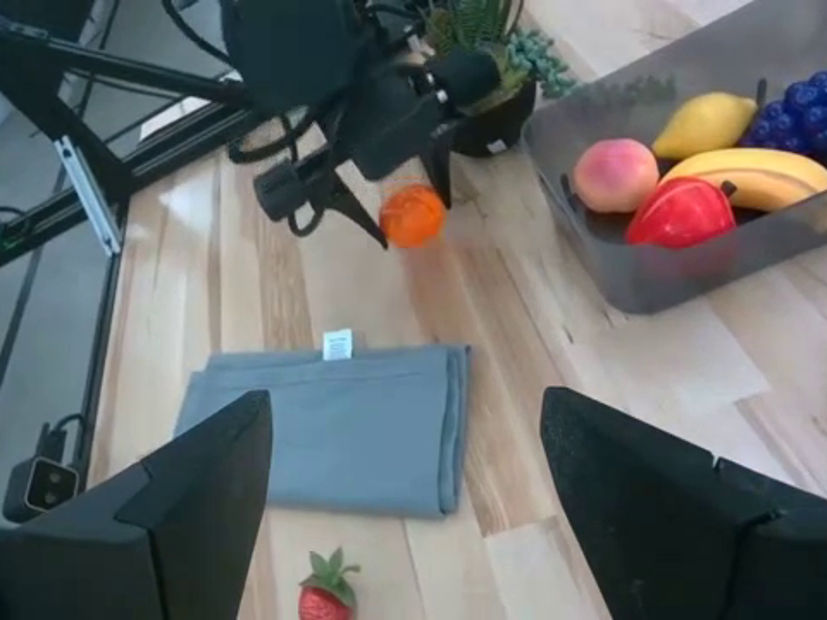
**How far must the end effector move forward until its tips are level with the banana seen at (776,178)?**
around 23.9 centimetres

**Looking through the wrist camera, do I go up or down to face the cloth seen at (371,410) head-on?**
down

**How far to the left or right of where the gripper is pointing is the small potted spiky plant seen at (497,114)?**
10.0 centimetres right

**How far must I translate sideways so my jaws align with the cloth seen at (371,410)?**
0.1 centimetres left

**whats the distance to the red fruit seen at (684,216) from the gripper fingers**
around 28.7 centimetres

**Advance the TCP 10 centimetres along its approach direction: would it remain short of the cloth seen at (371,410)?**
yes

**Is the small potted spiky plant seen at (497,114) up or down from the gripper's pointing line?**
up

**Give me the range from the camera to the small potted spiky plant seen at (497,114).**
around 44.2 centimetres

